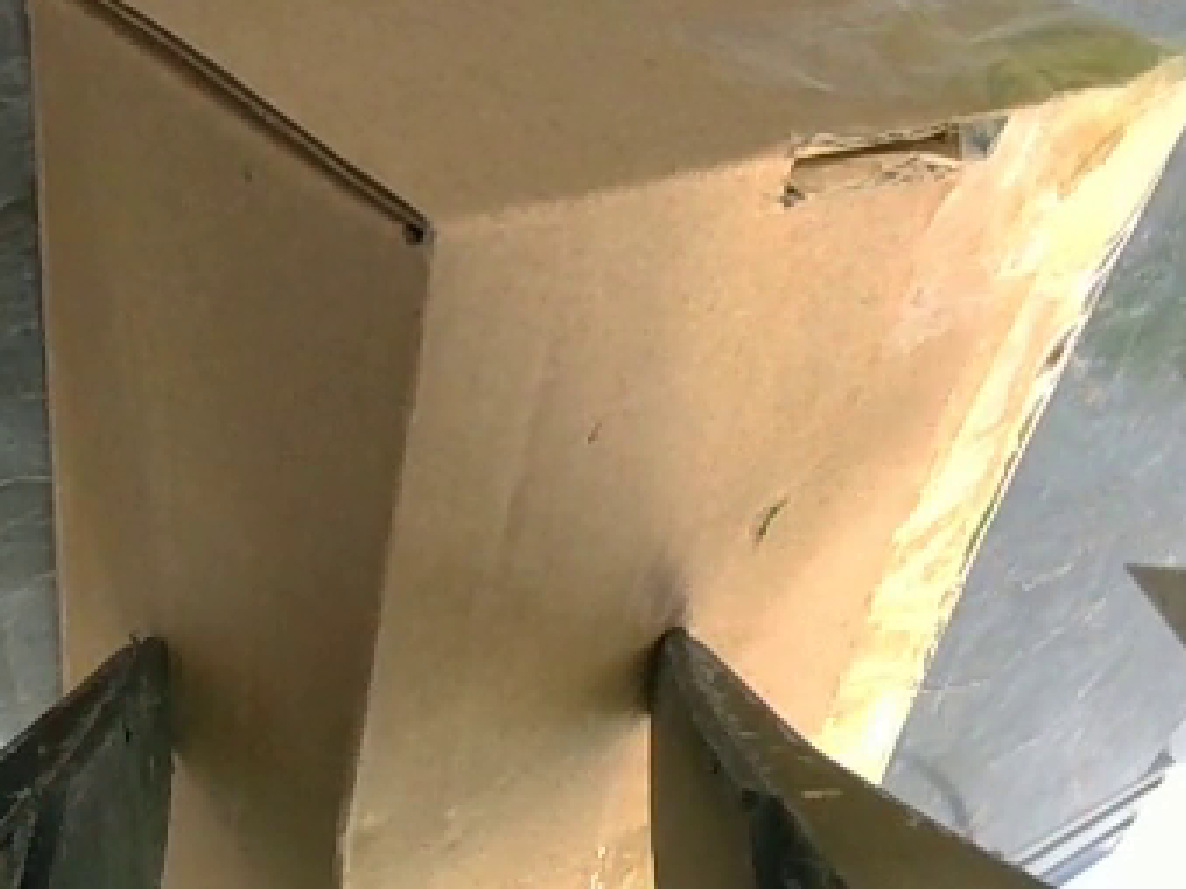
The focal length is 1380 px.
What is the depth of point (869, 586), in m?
0.164
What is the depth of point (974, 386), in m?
0.150
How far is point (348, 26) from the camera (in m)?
0.111
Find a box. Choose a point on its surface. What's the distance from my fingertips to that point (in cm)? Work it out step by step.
Where the fingertips would meet: at (405, 676), depth ≈ 14.9 cm
Box: at (582, 355), depth ≈ 10.1 cm
Forward = object depth − fingertip depth = 10.1 − 14.9 = -4.8 cm
Right of the fingertips ≈ 1.4 cm
Down from the fingertips ≈ -3.0 cm
Distance = √(forward² + right² + down²) = √((-4.8)² + 1.4² + (-3.0)²) = 5.8 cm
